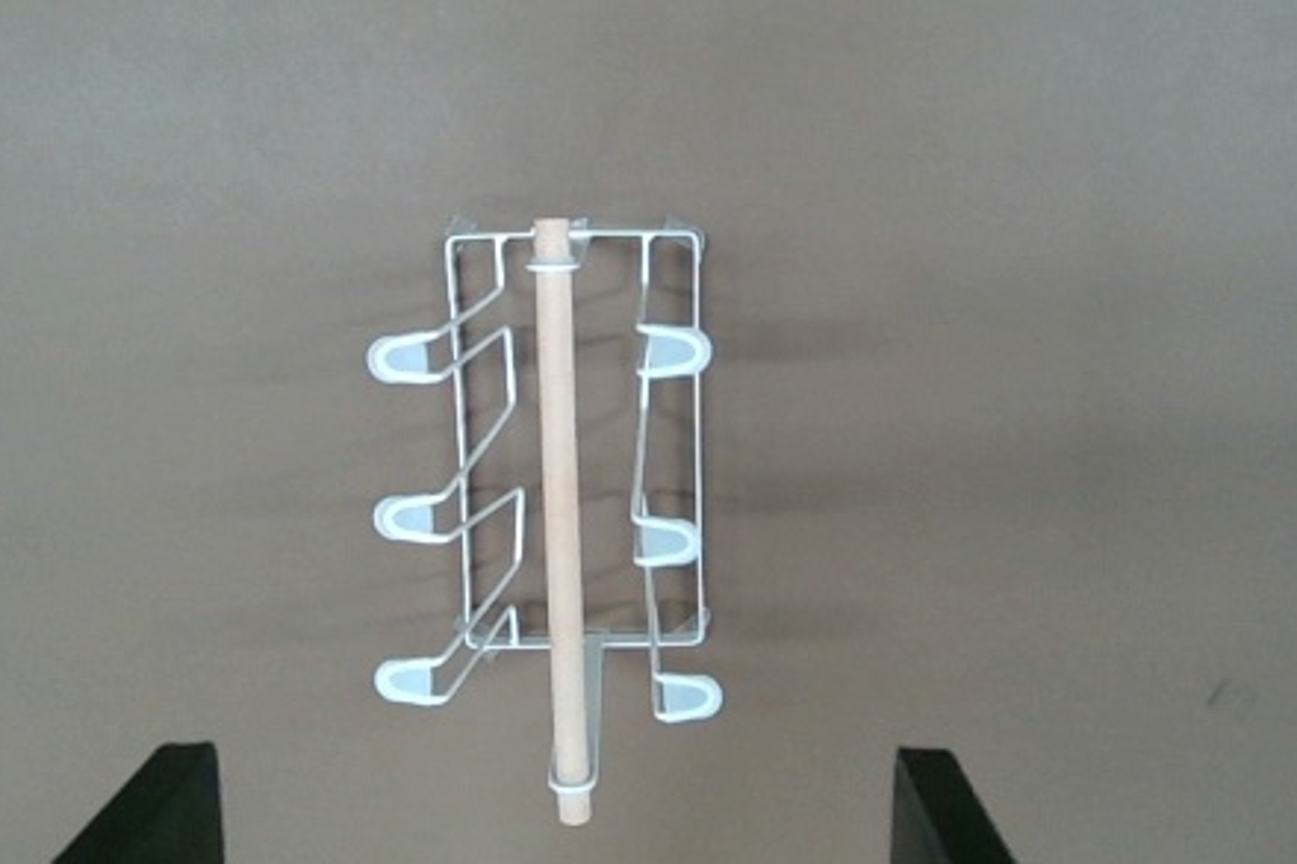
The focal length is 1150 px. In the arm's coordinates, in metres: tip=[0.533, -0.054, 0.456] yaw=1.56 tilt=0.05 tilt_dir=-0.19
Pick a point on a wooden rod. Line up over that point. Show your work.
Wooden rod: at (549, 231)
Where the gripper would land: (617, 383)
Error right in the image: about -0.020 m
Error up in the image: about 0.083 m
Image right, in the arm's axes = (cos(yaw), sin(yaw)) = (cos(1.56), sin(1.56)) = (0.011, 1.000)
Image up, in the arm's axes = (-sin(yaw), cos(yaw)) = (-1.000, 0.011)
Move = error right * image right + error up * image up = -0.020 * (0.011, 1.000) + 0.083 * (-1.000, 0.011) = (-0.083, -0.019) m
New position = tip + move = (0.533, -0.054) + (-0.083, -0.019) = (0.450, -0.073) m
Distance to move = sqrt((-0.083)^2 + (-0.019)^2) = 0.085 m
Lined up before moving (within 0.02 m)? 0.085 >= 0.02, so no
